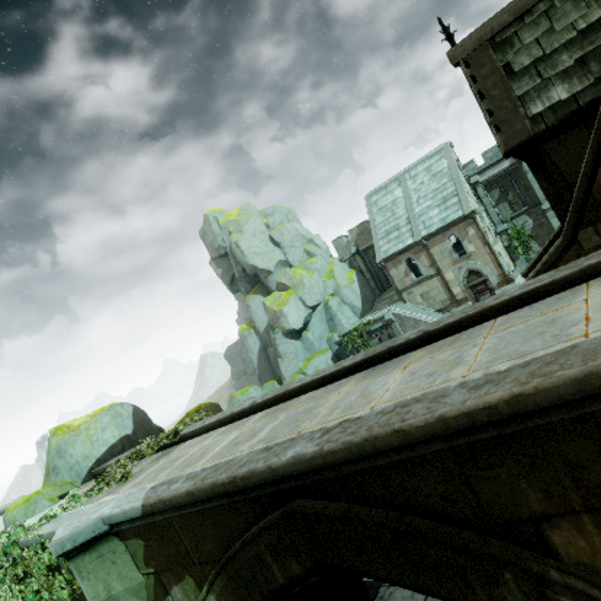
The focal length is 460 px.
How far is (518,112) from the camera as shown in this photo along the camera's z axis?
34.0 ft

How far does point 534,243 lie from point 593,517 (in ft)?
121

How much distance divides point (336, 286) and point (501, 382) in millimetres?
39511

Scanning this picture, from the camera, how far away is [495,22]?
1099cm

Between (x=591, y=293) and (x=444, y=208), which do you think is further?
(x=444, y=208)

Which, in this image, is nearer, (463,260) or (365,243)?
(463,260)

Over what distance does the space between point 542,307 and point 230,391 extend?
6852 cm

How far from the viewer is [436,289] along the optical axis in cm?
3700

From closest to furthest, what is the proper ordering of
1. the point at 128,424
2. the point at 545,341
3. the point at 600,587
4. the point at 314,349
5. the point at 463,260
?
the point at 600,587, the point at 545,341, the point at 128,424, the point at 463,260, the point at 314,349

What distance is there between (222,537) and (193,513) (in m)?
0.51

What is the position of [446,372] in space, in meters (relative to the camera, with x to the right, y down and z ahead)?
(1.80, 0.87, 5.70)

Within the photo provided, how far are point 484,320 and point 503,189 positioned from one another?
1477 inches

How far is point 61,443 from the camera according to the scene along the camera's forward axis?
1471 centimetres

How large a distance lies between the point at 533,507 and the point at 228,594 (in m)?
4.19

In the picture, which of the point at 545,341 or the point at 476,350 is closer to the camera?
the point at 545,341

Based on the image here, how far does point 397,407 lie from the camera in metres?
4.63

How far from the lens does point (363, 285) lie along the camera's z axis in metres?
44.1

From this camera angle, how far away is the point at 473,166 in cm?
4055

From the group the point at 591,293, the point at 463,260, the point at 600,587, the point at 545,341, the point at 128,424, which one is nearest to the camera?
the point at 600,587

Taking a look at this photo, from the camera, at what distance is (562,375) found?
332cm

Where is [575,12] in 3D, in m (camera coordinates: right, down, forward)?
(6.12, -6.42, 9.91)

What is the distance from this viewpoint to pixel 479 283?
38.8 metres

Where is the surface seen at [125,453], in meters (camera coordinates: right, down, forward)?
(-5.13, 4.48, 14.03)
